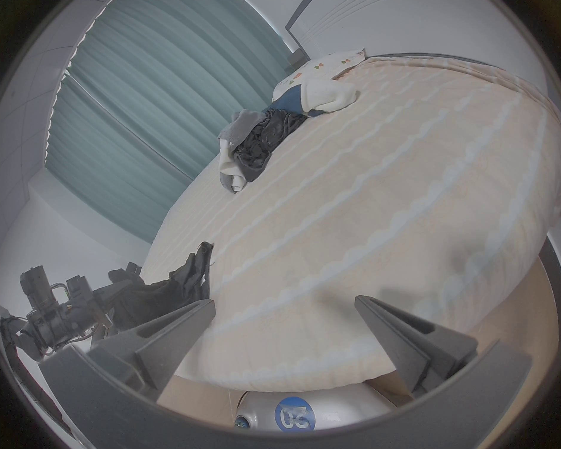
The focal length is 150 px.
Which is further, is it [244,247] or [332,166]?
[244,247]

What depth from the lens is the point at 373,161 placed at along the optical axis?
18.3 centimetres

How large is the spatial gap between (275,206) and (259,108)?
1512 mm

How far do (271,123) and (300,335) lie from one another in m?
0.477

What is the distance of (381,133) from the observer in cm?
19.7

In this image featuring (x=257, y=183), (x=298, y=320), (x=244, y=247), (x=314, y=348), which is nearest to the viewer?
(x=314, y=348)

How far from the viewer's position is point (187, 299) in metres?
0.269

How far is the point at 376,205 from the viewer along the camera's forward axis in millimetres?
153

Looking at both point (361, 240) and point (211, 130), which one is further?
point (211, 130)

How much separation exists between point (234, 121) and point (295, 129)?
176mm

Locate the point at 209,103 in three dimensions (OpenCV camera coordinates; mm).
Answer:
(-679, -1158, 1155)

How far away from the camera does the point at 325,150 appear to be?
0.875 ft

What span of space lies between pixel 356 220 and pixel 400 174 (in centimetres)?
8.0

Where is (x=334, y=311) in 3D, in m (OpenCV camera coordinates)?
(0.050, 0.081, 0.127)

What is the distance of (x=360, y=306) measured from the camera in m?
0.085

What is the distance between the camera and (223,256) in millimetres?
290

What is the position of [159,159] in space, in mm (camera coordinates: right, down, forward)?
(-1377, -737, 1391)

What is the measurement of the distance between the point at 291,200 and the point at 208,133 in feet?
5.284

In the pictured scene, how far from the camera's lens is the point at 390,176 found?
15.6 cm

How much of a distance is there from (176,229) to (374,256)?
0.856m

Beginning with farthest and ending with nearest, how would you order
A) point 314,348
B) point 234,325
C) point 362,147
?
point 362,147, point 234,325, point 314,348

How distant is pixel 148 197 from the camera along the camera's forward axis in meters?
1.659
